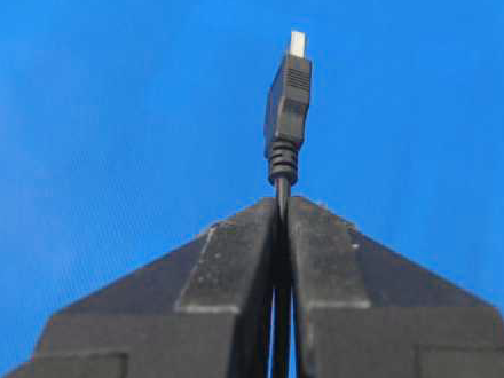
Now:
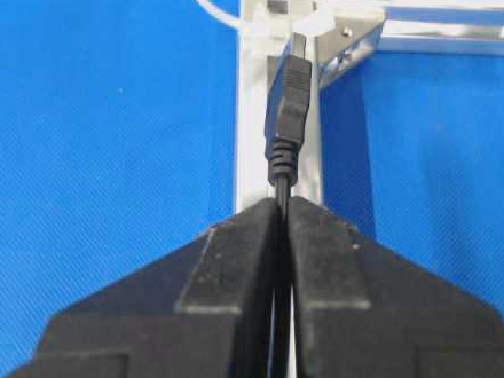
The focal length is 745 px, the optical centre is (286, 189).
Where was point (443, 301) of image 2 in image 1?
on the gripper
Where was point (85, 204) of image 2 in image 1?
out of view
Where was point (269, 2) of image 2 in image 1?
out of view
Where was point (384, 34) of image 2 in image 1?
out of view
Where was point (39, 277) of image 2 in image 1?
hidden
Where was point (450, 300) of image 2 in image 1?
on the gripper
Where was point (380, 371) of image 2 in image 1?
on the gripper
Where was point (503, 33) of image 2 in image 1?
out of view
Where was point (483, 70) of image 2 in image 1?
out of view
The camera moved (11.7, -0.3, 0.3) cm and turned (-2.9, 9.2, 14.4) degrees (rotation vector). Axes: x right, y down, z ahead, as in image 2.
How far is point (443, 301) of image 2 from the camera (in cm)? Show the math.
In image 1: it moves with the camera, so can't triangulate
Depth by eye ~ 9.4 cm
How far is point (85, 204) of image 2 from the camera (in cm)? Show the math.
In image 1: out of view, so can't triangulate
Depth by eye ~ 26.9 cm
